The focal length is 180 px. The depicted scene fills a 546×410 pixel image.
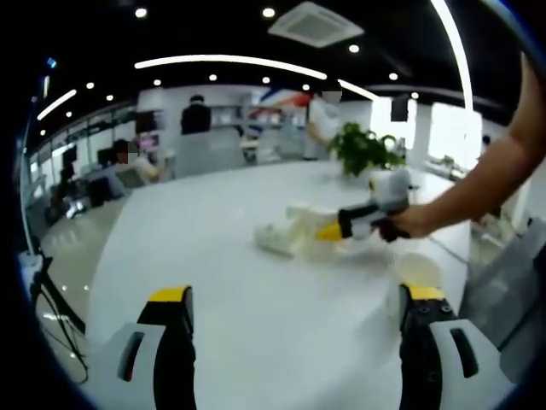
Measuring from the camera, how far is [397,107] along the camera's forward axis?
1683mm

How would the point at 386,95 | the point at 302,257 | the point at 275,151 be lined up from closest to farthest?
the point at 302,257
the point at 275,151
the point at 386,95

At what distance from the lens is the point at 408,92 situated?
3.40 metres

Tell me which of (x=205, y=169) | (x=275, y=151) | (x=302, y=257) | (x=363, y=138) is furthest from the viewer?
(x=275, y=151)

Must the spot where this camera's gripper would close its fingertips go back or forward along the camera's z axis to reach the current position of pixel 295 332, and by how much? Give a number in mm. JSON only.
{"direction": "forward", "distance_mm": 83}

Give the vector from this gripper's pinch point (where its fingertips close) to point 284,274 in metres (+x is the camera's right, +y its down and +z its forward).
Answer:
(-0.010, 0.066, 0.191)

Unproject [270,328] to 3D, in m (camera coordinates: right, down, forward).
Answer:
(-0.029, 0.163, 0.212)

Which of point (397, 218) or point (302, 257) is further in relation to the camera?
point (302, 257)

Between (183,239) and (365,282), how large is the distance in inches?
16.40

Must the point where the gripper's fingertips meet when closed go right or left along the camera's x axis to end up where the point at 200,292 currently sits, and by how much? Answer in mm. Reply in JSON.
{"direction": "left", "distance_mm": 150}

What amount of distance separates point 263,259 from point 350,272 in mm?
172

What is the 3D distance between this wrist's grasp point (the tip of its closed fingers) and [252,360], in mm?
148

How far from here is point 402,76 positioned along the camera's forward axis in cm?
291.4

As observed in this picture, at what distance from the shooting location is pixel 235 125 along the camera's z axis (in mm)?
4507

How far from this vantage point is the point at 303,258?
0.36 meters

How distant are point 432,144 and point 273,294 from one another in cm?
549.2

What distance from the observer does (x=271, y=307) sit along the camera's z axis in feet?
0.81

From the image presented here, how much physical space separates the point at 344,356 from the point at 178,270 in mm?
323

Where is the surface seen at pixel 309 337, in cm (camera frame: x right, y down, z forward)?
(2.4, 17.1, 20.0)

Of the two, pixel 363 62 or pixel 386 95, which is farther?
pixel 386 95

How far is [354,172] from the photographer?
31.36 inches

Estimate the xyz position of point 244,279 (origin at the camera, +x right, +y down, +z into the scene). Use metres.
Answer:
(-0.083, 0.122, 0.297)

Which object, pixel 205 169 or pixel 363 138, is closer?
pixel 363 138

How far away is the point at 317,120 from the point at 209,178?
1.09 metres

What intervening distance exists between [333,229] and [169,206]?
0.59 m

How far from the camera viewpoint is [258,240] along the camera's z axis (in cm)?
38.0

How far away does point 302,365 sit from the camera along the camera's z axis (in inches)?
6.37
